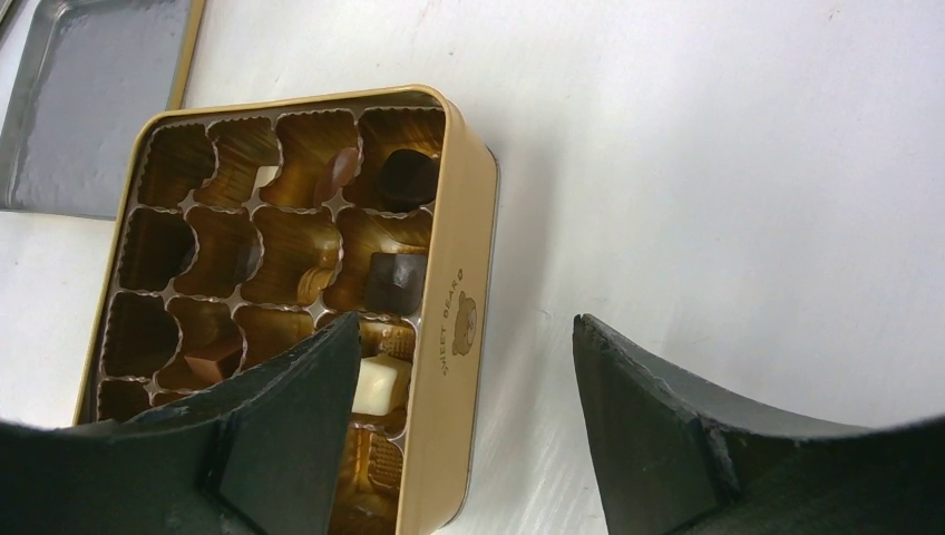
remaining TCP advance to the gold tin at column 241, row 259 - 3.0 inches
sideways offset of the gold tin from fingertips - 4.5 inches left
